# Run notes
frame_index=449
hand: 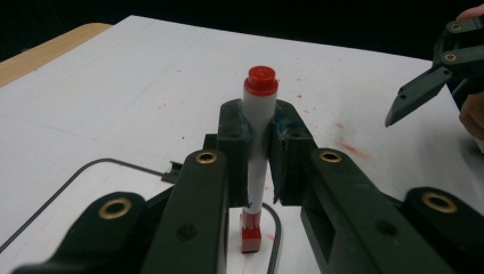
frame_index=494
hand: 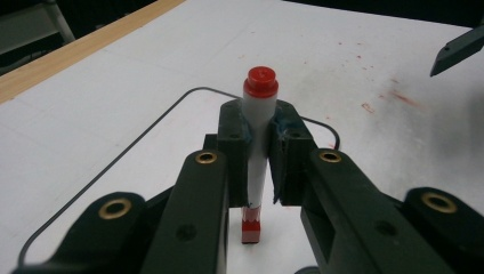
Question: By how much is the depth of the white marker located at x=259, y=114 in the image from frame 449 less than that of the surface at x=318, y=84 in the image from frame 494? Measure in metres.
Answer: 0.185

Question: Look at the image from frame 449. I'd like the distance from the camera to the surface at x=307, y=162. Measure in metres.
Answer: 0.080

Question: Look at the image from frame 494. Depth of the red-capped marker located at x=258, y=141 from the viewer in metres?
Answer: 0.101

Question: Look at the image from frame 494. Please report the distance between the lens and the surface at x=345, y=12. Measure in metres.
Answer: 0.421

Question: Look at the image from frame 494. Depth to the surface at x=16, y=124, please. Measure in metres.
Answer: 0.238

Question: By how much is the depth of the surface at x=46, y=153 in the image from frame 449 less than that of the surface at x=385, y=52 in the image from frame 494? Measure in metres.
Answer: 0.119

